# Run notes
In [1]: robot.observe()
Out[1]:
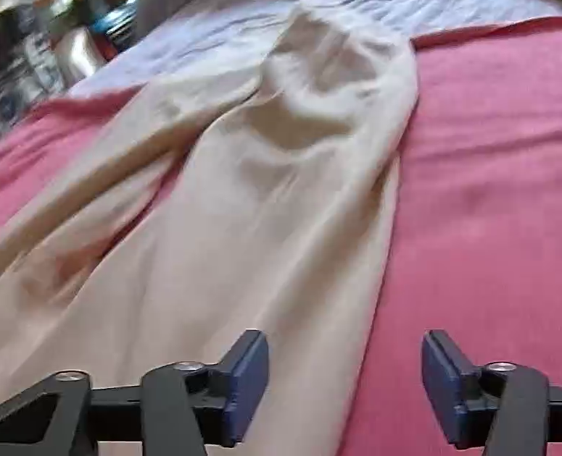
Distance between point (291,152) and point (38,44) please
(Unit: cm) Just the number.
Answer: 152.0
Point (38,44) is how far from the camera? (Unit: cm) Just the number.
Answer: 152.9
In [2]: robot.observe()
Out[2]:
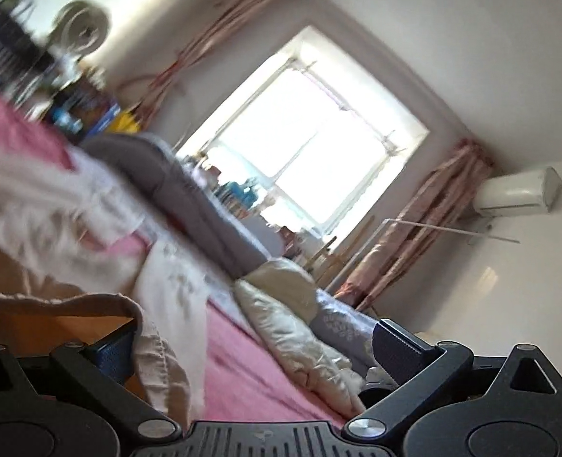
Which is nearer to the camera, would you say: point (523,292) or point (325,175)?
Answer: point (523,292)
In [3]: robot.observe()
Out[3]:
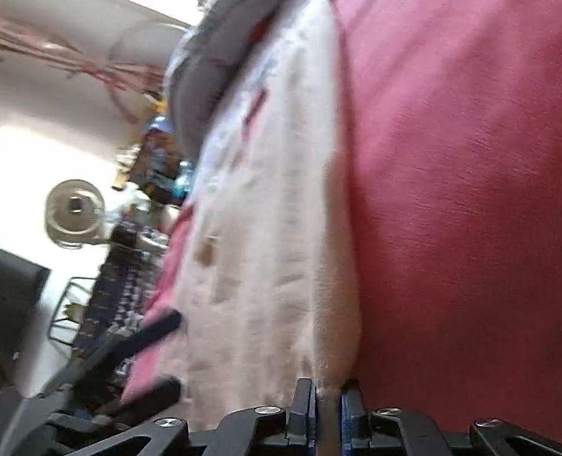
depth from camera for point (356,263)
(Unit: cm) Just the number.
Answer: 17.8
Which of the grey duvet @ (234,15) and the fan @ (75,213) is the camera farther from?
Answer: fan
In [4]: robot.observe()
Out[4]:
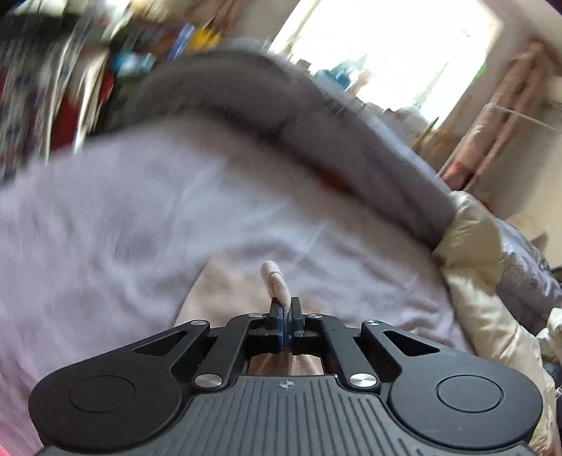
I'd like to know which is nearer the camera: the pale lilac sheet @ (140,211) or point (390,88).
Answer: pale lilac sheet @ (140,211)
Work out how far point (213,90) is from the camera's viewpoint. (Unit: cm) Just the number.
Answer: 43.1
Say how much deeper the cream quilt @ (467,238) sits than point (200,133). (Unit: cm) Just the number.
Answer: 16.0
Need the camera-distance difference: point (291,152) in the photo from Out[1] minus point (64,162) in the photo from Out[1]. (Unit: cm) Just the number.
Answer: -16.1
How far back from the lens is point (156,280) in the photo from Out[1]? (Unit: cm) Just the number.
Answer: 25.9
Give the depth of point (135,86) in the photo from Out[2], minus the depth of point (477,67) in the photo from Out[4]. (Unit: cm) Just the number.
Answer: 116.8
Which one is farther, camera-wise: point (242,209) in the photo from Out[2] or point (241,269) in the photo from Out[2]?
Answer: point (242,209) in the photo from Out[2]
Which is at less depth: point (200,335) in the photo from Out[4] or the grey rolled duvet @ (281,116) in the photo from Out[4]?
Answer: point (200,335) in the photo from Out[4]
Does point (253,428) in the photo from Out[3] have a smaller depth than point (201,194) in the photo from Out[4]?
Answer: yes
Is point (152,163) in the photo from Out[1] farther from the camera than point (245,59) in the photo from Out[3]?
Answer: no
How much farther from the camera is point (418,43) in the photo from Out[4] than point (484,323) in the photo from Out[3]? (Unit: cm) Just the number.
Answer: 162.4
